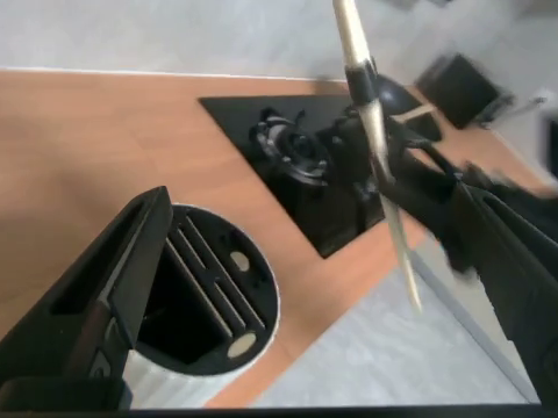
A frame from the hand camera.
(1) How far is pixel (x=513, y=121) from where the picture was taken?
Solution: roughly 185.3 centimetres
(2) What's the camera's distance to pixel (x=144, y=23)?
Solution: roughly 60.8 centimetres
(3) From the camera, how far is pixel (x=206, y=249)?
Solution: roughly 31.1 centimetres
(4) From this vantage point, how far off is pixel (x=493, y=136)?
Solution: roughly 183.0 centimetres
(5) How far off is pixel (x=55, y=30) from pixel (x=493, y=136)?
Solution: roughly 188.1 centimetres
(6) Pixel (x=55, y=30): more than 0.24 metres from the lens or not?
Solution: yes
